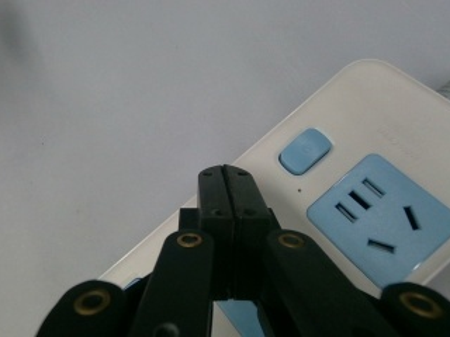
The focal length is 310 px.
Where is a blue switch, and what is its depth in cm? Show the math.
Pixel: (310, 146)
Edges: (287, 168), (322, 134)
Size in pixels = √((322 − 287)² + (168 − 134)²) = 49 px
Real size ≈ 1.8 cm
Depth = focal length × real size / size in pixels = 310 × 1.8 / 49 = 11.4 cm
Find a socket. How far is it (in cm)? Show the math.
Pixel: (384, 221)
Edges: (346, 255), (416, 185)
Size in pixels = √((416 − 346)² + (255 − 185)²) = 99 px
Real size ≈ 3.3 cm
Depth = focal length × real size / size in pixels = 310 × 3.3 / 99 = 10.3 cm
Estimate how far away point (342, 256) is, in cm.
9.8
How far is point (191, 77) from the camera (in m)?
0.171
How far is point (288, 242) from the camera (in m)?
0.069
